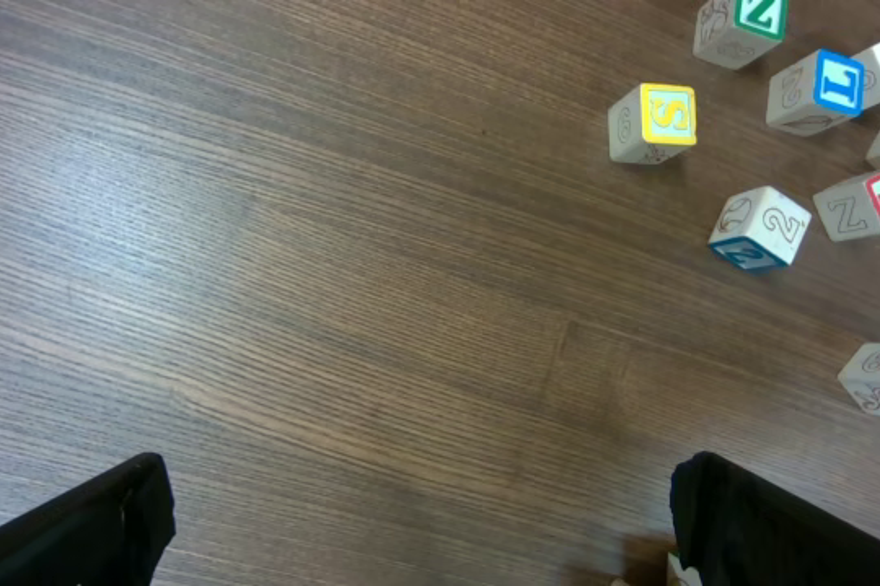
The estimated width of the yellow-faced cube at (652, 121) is 4.1 cm.
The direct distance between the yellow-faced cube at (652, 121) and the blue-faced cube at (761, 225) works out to 7.6 cm.
